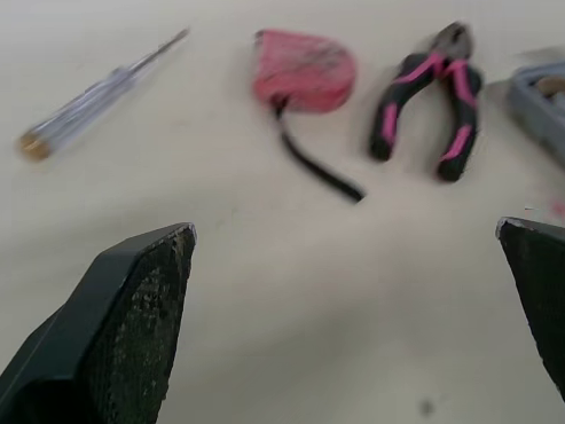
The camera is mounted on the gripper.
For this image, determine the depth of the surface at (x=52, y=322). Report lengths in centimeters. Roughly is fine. About 6 centimeters from the camera.
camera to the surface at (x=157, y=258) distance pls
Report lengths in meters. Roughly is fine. The camera is 0.08 meters from the surface at (x=157, y=258).
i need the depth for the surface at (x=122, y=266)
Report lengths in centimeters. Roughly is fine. Depth: 7 centimeters.
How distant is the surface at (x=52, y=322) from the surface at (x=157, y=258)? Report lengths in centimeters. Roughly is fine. 2 centimeters
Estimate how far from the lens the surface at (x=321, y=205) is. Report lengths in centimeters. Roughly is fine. Roughly 20 centimeters.
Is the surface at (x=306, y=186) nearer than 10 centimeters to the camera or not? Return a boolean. False
